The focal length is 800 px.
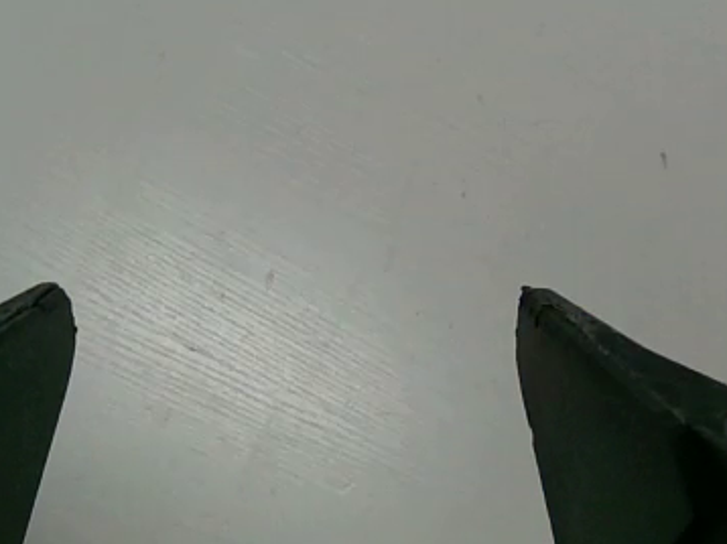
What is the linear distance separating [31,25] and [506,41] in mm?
268

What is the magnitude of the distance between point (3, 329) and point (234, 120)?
0.992 ft

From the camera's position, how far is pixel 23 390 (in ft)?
0.411

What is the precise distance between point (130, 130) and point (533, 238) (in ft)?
0.738

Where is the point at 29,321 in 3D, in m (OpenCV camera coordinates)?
(-0.054, 0.008, 0.126)

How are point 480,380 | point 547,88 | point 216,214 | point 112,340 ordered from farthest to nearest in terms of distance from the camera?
point 547,88, point 480,380, point 216,214, point 112,340

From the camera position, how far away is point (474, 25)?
0.467 meters

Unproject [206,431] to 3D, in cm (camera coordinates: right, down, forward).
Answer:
(-7.3, 7.3, 37.1)

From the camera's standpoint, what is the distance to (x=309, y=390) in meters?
0.391

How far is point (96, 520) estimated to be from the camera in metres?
0.348

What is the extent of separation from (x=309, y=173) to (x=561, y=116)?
163mm

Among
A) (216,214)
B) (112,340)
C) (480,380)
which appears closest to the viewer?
(112,340)

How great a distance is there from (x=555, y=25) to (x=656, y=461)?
1.455 ft

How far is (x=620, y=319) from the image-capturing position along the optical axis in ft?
1.503

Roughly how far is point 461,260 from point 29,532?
9.69 inches

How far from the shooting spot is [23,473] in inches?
4.95

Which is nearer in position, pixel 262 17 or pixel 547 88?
pixel 262 17

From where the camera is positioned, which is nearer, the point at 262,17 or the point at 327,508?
the point at 327,508

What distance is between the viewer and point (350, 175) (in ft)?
1.382

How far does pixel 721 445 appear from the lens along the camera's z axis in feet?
0.257

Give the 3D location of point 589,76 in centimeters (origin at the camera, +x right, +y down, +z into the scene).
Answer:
(13.8, -12.0, 48.7)

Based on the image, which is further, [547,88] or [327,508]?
[547,88]

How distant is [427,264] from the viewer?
0.426m
